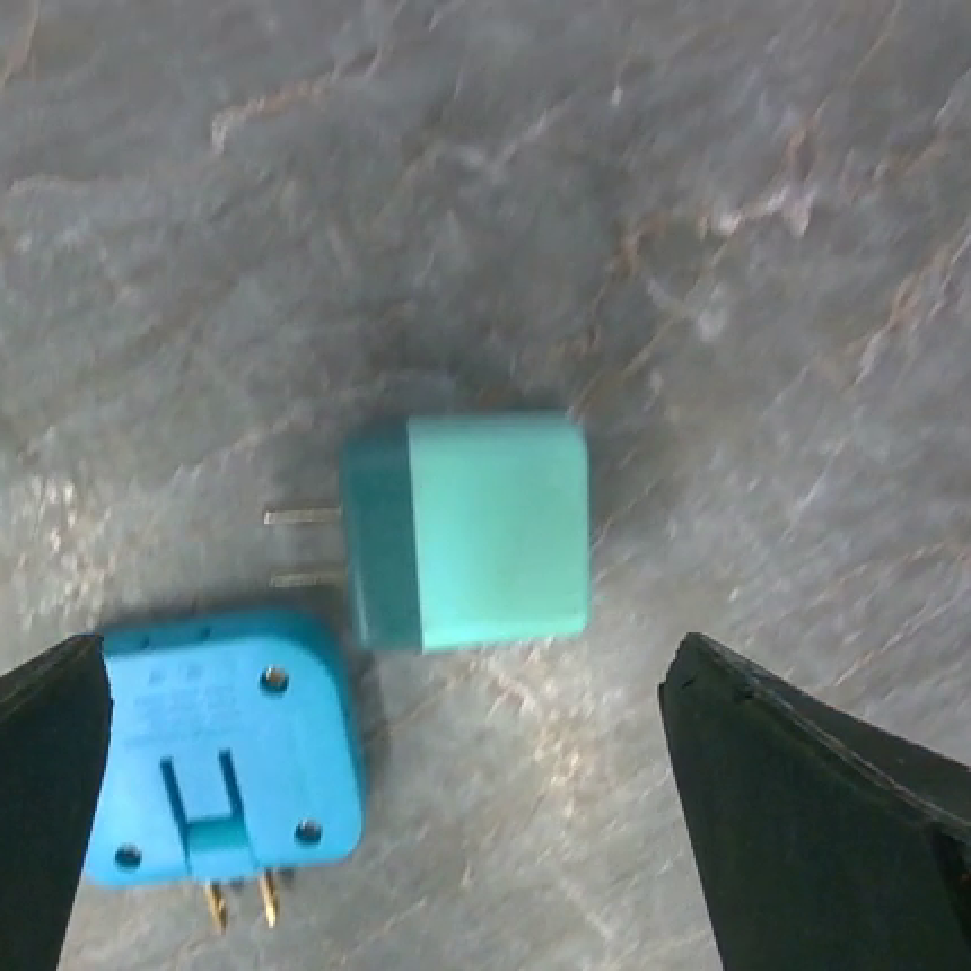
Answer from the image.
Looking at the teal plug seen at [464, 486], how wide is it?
4.5 centimeters

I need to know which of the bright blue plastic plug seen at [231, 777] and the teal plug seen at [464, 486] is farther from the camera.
the bright blue plastic plug

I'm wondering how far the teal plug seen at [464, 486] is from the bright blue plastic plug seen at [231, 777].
8.3 centimeters

